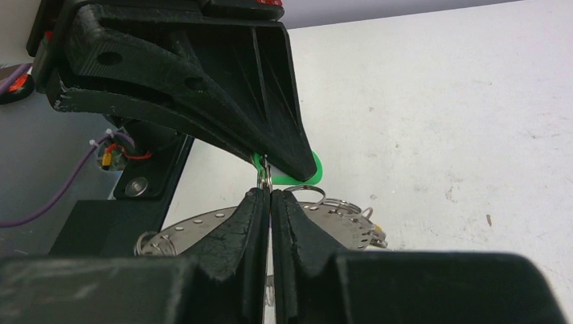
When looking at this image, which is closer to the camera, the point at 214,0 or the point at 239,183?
the point at 214,0

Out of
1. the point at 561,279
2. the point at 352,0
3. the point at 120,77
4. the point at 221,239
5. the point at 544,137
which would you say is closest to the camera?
the point at 221,239

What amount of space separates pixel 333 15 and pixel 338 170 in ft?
1.149

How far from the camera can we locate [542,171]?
1.177 feet

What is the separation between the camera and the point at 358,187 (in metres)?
0.387

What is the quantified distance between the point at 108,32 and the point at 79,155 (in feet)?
1.579

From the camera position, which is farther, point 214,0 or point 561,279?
point 561,279

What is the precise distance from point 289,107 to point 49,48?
107 millimetres

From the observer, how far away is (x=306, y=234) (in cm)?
9.3

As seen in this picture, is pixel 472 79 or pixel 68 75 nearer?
pixel 68 75

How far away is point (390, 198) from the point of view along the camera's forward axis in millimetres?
371

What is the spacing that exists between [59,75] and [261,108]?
0.082 metres

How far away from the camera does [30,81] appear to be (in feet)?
2.144

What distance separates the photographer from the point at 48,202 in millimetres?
462

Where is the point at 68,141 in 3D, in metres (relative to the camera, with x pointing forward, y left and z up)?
(0.540, 0.346, 0.033)

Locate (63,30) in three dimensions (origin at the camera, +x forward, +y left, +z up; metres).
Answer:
(0.109, 0.072, 0.043)

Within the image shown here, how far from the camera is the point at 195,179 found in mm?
439

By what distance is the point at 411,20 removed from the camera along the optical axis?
572 mm

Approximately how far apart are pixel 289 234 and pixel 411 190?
12.14 inches

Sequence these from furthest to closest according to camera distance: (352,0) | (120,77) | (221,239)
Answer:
(352,0)
(120,77)
(221,239)

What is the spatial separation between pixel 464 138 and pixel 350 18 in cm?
33.4

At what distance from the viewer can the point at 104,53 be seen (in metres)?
0.110

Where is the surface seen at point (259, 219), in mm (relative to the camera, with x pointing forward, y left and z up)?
(112, 9, -18)
